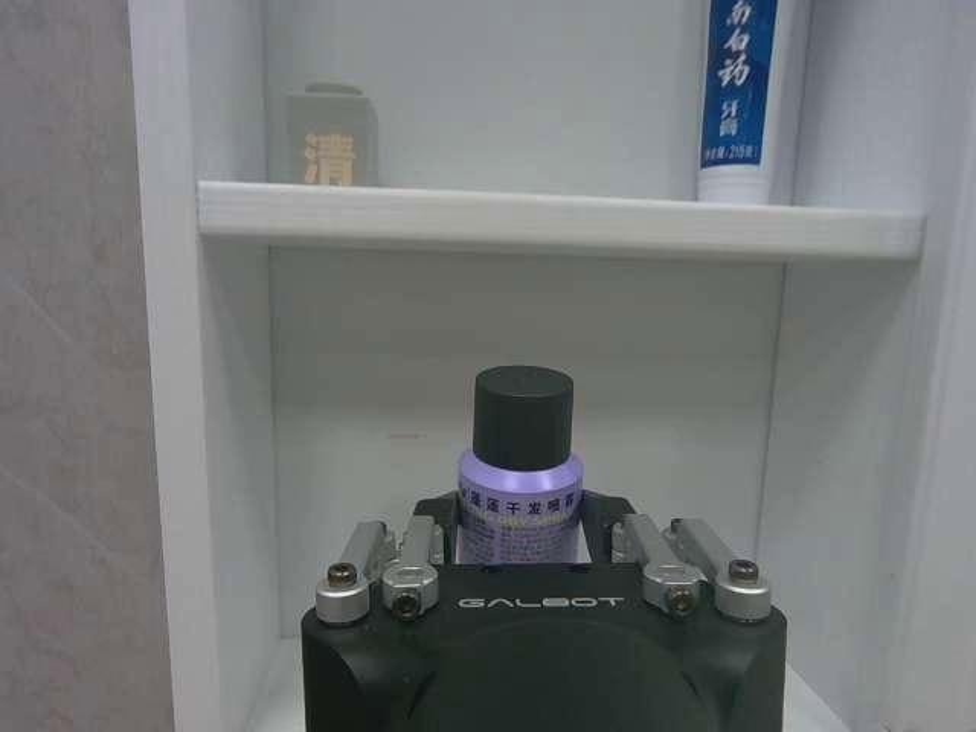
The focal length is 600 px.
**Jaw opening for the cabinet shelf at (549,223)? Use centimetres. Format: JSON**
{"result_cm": 1.9}

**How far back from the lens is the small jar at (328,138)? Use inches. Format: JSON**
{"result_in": 8.8}

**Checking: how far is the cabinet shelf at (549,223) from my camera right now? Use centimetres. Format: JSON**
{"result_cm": 20.1}

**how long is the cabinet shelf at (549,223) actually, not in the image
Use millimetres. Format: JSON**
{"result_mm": 247}

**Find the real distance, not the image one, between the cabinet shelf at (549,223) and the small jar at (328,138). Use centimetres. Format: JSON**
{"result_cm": 9.2}

